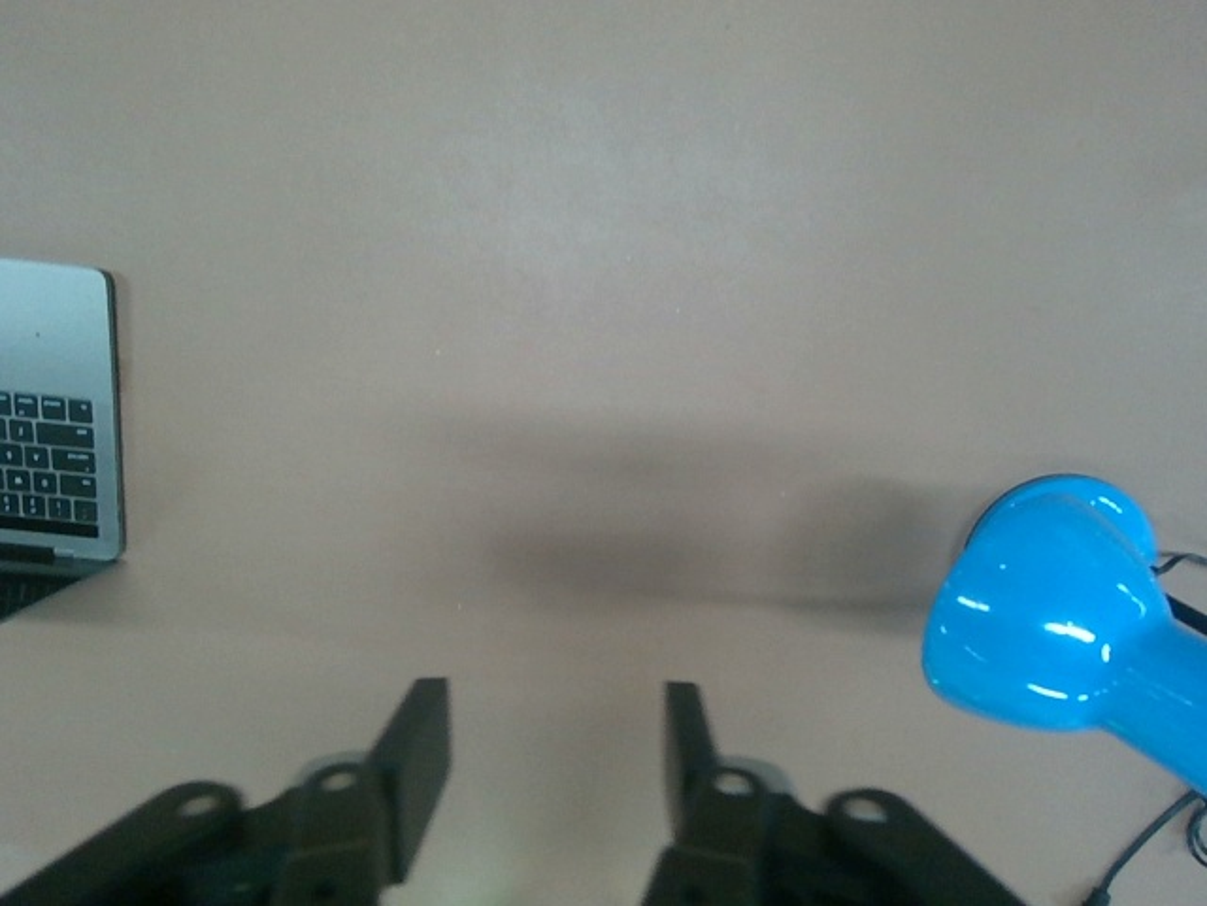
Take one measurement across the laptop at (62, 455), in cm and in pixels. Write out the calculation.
Physical size ≈ 22.4 cm
Endpoints: (62, 265), (62, 587)
Size in the image = 587 - 265 = 322 px
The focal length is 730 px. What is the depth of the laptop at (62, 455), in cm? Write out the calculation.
Depth = focal length * physical size / size in the image = 730 * 22.4 / 322 = 50.8 cm
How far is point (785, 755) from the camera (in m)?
0.581
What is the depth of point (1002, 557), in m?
0.325
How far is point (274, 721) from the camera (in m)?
0.575
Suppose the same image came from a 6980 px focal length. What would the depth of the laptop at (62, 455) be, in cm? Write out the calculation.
Depth = focal length * physical size / size in the image = 6980 * 22.4 / 322 = 485.6 cm
